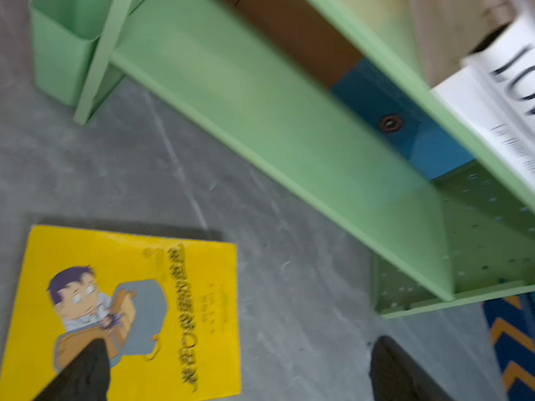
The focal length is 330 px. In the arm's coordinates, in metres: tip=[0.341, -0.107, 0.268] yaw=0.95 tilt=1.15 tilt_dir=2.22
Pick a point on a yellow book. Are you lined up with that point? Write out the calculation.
Yellow book: pixel (144, 293)
Going straight down, the gripper lands at: (62, 392)
Offset right in the image ≈ 0.050 m
Offset up in the image ≈ 0.076 m
Image right, in the arm's axes = (cos(yaw), sin(yaw)) = (cos(0.95), sin(0.95)) = (0.582, 0.813)
Image up, in the arm's axes = (-sin(yaw), cos(yaw)) = (-0.813, 0.582)
Move = offset right · image right + offset up · image up = 0.050 · (0.582, 0.813) + 0.076 · (-0.813, 0.582) = (-0.033, 0.085) m
Target = tip + move = (0.341, -0.107) + (-0.033, 0.085) = (0.308, -0.022) m
Length of the move = √((-0.033)² + 0.085²) = 0.091 m
Lined up (within 0.02 m)? 0.091 ≥ 0.02, so no
